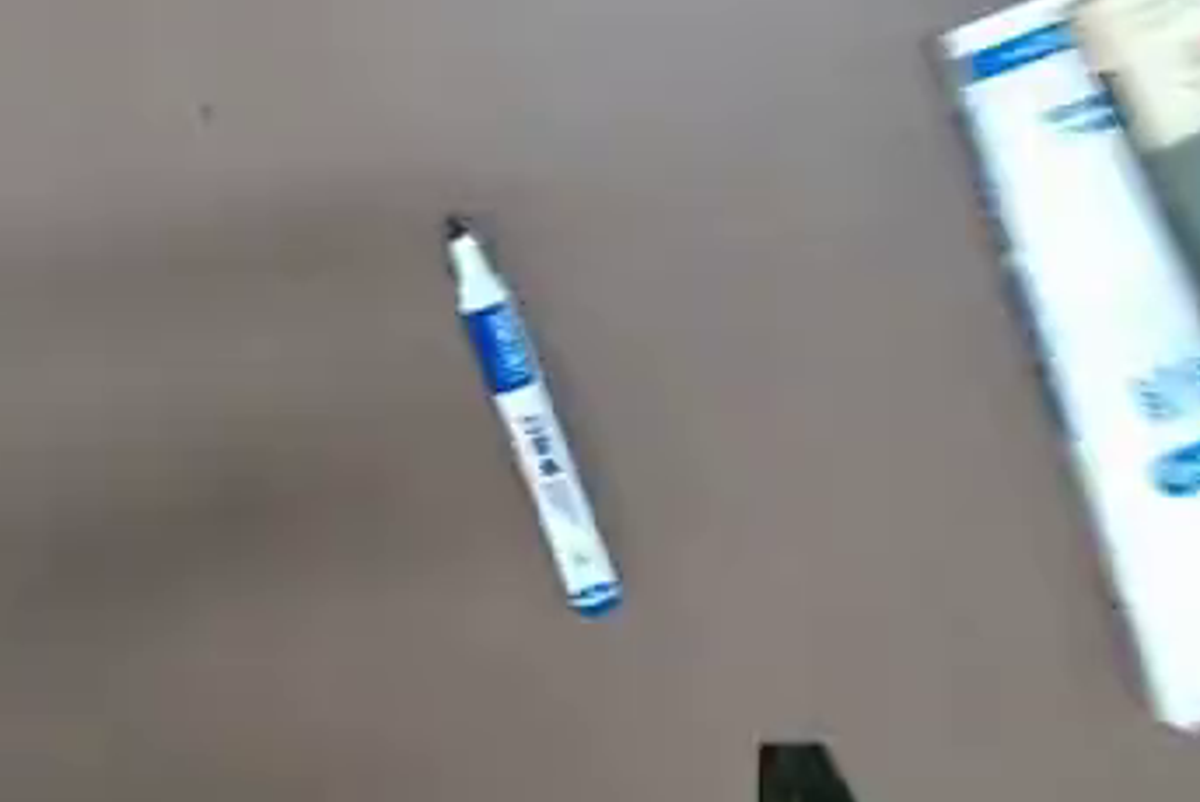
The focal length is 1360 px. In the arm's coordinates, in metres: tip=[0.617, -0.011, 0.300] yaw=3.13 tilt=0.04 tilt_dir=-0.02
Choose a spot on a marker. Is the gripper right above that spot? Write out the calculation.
Marker: at (484, 299)
Going straight down, the gripper lands at: (454, 345)
Offset right in the picture ≈ 0.010 m
Offset up in the picture ≈ 0.017 m
Picture right, in the arm's axes = (cos(yaw), sin(yaw)) = (cos(3.13), sin(3.13)) = (-1.000, 0.012)
Picture up, in the arm's axes = (-sin(yaw), cos(yaw)) = (-0.012, -1.000)
Move = offset right × picture right + offset up × picture up = 0.010 × (-1.000, 0.012) + 0.017 × (-0.012, -1.000) = (-0.010, -0.017) m
Target = tip + move = (0.617, -0.011) + (-0.010, -0.017) = (0.607, -0.028) m
Distance to move = √((-0.010)² + (-0.017)²) = 0.01972 m
Lined up (within 0.02 m)? 0.01972 < 0.02, so yes
